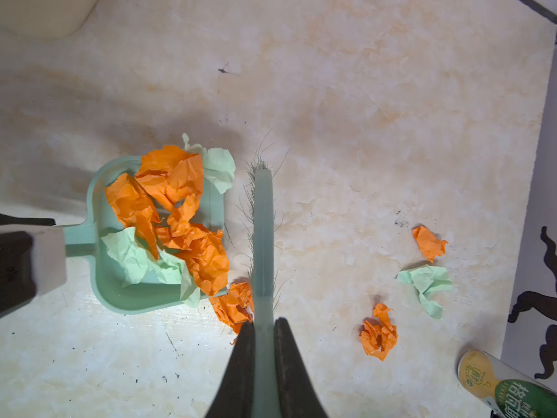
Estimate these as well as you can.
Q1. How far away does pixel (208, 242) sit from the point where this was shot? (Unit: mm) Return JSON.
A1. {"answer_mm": 243}

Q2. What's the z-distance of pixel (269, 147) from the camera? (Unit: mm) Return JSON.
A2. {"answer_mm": 305}

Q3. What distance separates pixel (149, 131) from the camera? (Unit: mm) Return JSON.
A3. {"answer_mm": 262}

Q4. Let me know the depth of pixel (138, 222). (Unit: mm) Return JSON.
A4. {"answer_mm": 218}

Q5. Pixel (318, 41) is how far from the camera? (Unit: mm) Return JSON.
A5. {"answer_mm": 318}

